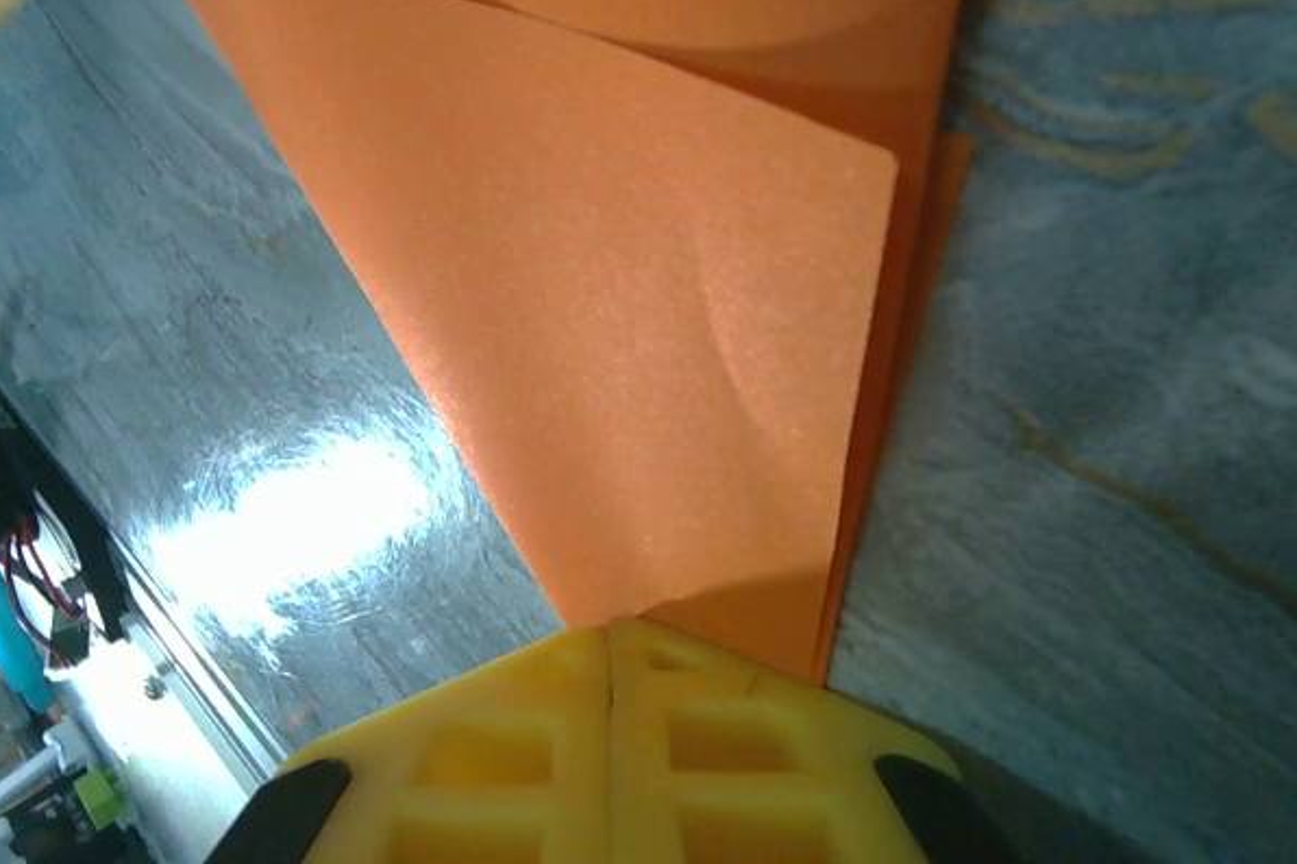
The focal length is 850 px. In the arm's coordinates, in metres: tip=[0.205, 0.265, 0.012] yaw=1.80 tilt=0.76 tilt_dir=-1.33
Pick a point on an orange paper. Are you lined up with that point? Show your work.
Orange paper: pixel (593, 81)
Where the gripper would land if lowered vertically: (624, 655)
Gap right in the image ≈ 0.002 m
Gap up in the image ≈ 0.062 m
Image right, in the arm's axes = (cos(yaw), sin(yaw)) = (cos(1.80), sin(1.80)) = (-0.227, 0.974)
Image up, in the arm's axes = (-sin(yaw), cos(yaw)) = (-0.974, -0.227)
Move = gap right × image right + gap up × image up = 0.002 × (-0.227, 0.974) + 0.062 × (-0.974, -0.227) = (-0.061, -0.012) m
Target = tip + move = (0.205, 0.265) + (-0.061, -0.012) = (0.144, 0.253) m
Distance to move = √((-0.061)² + (-0.012)²) = 0.062 m
Lined up (within 0.02 m)? 0.062 ≥ 0.02, so no
